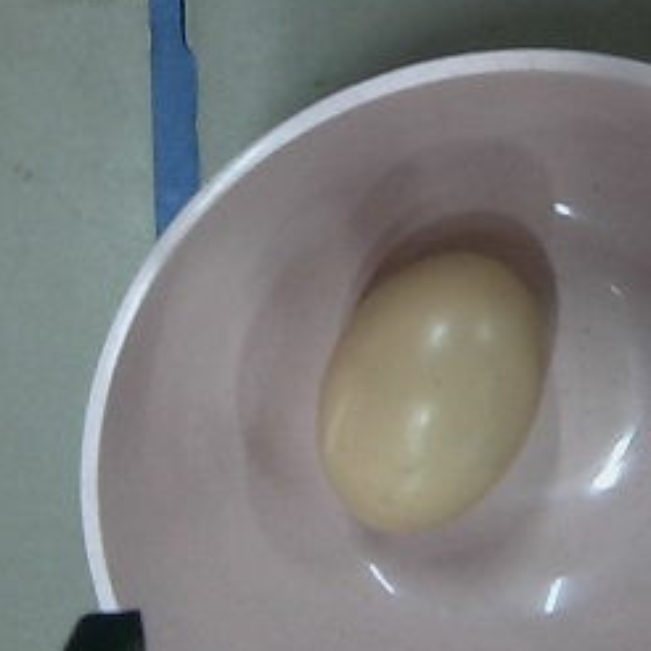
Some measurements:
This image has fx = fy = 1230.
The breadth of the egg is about 42 millimetres.
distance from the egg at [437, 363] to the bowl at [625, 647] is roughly 72 millimetres
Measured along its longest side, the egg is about 59 millimetres.
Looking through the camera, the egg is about 243 millimetres away.
